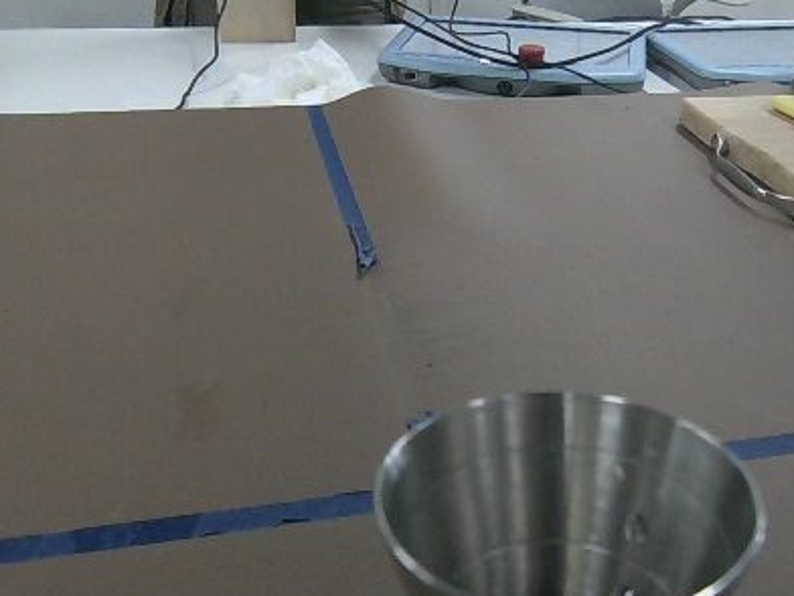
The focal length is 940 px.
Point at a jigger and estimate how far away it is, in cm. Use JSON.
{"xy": [572, 534], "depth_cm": 18.9}
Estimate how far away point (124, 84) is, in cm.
100.8
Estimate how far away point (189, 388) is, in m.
0.342
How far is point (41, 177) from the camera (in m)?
0.507
